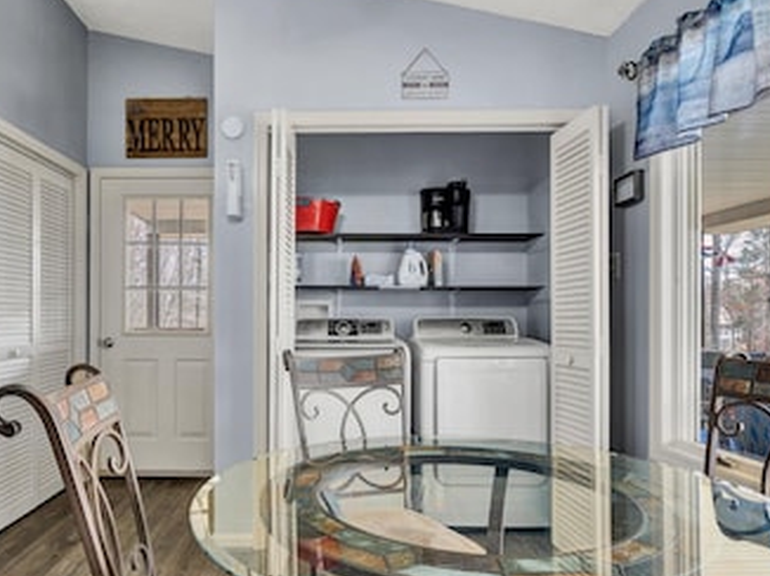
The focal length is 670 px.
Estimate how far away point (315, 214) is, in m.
4.01
